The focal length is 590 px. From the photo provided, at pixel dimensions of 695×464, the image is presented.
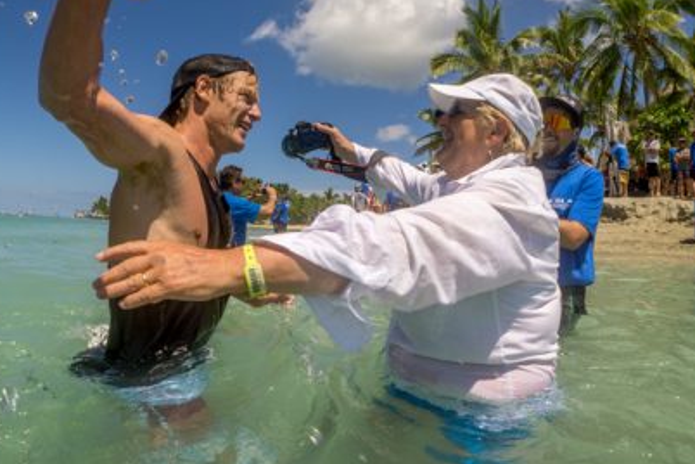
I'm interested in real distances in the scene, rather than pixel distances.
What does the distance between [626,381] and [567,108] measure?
5.95 ft

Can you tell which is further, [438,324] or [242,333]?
[242,333]

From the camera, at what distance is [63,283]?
8.01m

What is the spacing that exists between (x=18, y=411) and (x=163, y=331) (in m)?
0.82

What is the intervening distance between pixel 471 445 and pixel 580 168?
2.84m

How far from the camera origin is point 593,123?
30.4m

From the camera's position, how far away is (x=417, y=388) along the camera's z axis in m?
2.31

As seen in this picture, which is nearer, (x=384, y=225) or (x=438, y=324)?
(x=384, y=225)

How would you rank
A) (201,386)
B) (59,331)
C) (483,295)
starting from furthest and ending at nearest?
1. (59,331)
2. (201,386)
3. (483,295)

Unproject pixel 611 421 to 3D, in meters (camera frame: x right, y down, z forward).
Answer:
(1.22, 0.88, 2.89)

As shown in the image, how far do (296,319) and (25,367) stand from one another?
2691mm

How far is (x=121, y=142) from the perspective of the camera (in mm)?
1961

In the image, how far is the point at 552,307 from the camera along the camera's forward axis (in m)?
2.26

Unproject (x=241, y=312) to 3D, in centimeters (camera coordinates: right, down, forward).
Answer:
(-112, 84, 608)

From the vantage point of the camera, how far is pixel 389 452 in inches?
88.8

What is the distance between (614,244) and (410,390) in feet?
47.9

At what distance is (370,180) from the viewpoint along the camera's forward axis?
3.80m

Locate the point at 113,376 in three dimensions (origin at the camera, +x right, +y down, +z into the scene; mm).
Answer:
(-1012, 622, 2473)

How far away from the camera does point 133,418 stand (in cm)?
232

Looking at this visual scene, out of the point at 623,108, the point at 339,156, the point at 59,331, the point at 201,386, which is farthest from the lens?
the point at 623,108

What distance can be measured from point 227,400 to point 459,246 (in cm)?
167

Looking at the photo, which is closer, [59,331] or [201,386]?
[201,386]

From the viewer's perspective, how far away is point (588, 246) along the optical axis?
4552 millimetres
